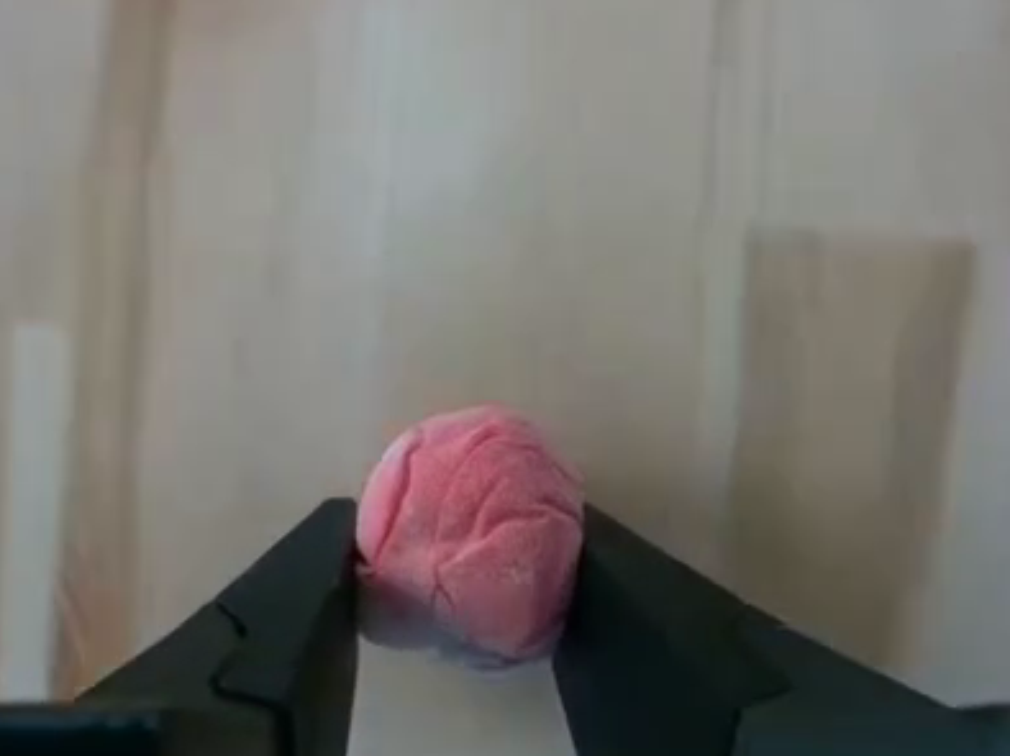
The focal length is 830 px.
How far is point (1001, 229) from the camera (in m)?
0.113
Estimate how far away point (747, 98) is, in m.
0.116
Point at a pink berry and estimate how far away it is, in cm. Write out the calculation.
Position in the image: (470, 539)
Endpoints: (445, 654), (492, 405)
Apparent size = sqrt((492 - 445)^2 + (654 - 405)^2) = 253 px
Actual size ≈ 2.8 cm
Distance = focal length * actual size / apparent size = 830 * 2.8 / 253 = 9.2 cm
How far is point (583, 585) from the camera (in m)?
0.087
